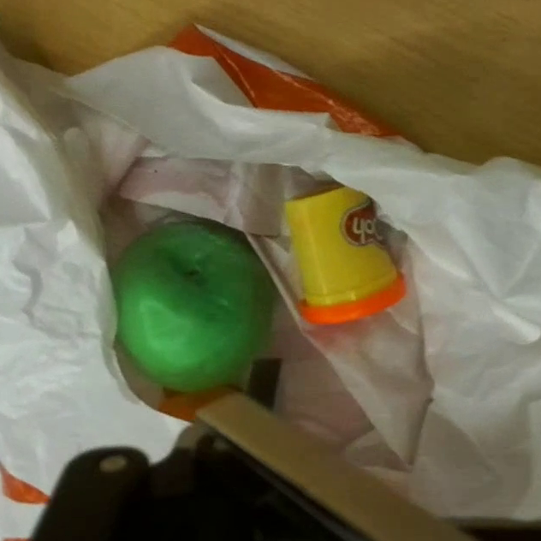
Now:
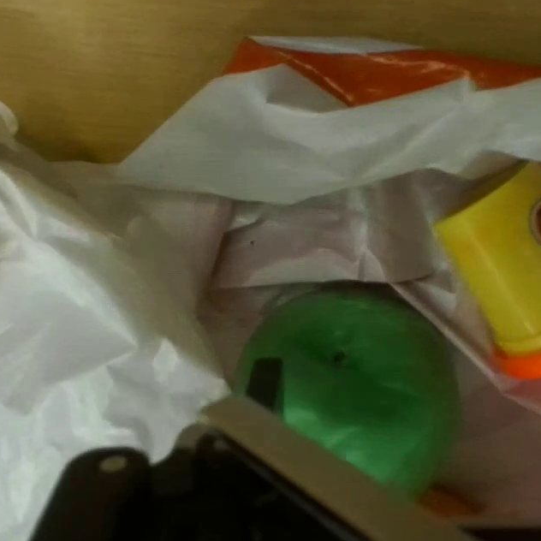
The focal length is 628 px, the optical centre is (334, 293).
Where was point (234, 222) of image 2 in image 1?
[146, 152]
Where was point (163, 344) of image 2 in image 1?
[68, 224]
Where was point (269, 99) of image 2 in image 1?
[193, 80]
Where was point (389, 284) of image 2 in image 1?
[244, 233]
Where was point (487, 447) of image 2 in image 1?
[287, 372]
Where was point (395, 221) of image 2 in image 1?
[262, 190]
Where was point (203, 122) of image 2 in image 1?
[143, 75]
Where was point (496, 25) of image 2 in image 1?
[365, 82]
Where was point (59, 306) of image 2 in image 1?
out of view
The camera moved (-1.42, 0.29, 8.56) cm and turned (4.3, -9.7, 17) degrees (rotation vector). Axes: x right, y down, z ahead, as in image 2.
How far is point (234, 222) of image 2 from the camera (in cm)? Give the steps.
Match in image 1: (146, 152)
Lens distortion: small
Corrected for the turn = (146, 152) rotated by (-4.3, 9.7, -17) degrees = (233, 247)
Parallax in y = 247 - 222 = 25 px
Pixels from centre = 247 - 293 = -46 px
Depth = (focal length · move down - pixels from centre · move ahead) / parallax = (628 · 0.29 - (-46) · 8.56) / 25 = (182.12 - (-393.76)) / 25 = 575.88 / 25 = 23.0 cm
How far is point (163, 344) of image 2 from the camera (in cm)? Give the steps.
Match in image 1: (68, 224)
Lens distortion: small
Corrected for the turn = (68, 224) rotated by (-4.3, 9.7, -17) degrees = (184, 334)
Parallax in x = 184 - 163 = 21 px
Pixels from centre = 184 - 334 = -150 px
Depth = (focal length · move right - pixels from centre · move ahead) / parallax = (628 · (-1.42) - (-150) · 8.56) / 21 = (-891.76 - (-1284)) / 21 = 392.24 / 21 = 18.7 cm
